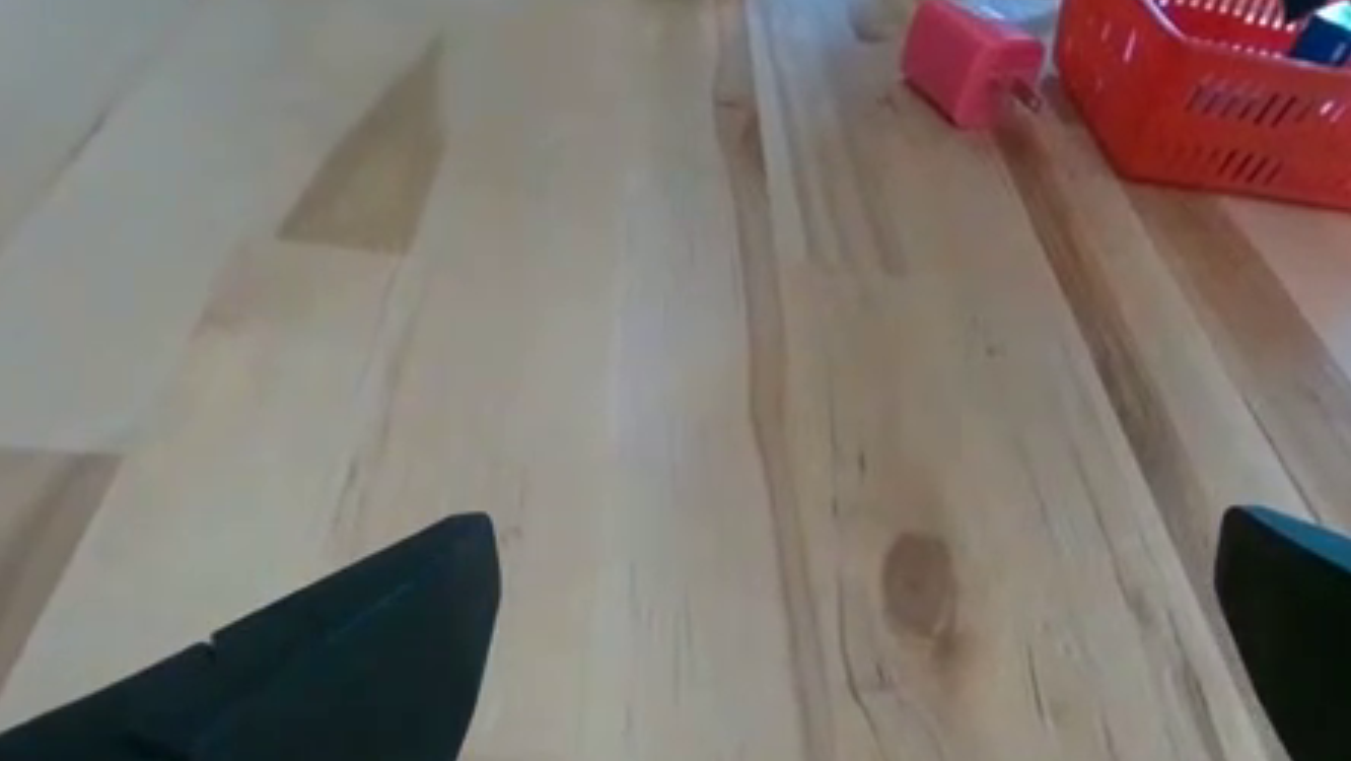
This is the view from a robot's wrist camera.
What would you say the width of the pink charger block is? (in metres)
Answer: About 0.048 metres across.
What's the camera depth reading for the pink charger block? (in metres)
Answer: About 0.342 metres.
